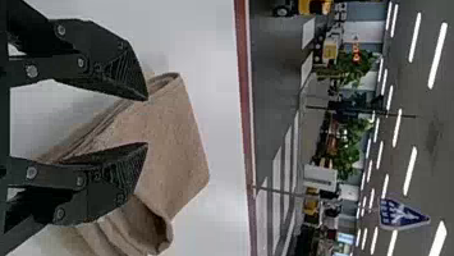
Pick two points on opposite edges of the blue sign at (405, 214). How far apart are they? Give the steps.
Physical size ≈ 46.2 cm
Opposite edges: (380, 214), (422, 214)
Size in pixels = 422 − 380 = 42 px
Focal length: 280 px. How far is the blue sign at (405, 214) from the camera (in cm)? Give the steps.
Distance from the camera = focal length × physical size ÷ size in pixels = 280 × 46.2 ÷ 42 = 308.0 cm
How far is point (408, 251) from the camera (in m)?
5.881
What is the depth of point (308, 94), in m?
7.572
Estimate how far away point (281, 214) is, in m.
5.947
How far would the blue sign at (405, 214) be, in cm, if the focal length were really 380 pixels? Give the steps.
Distance from the camera = focal length × physical size ÷ size in pixels = 380 × 46.2 ÷ 42 = 418.0 cm
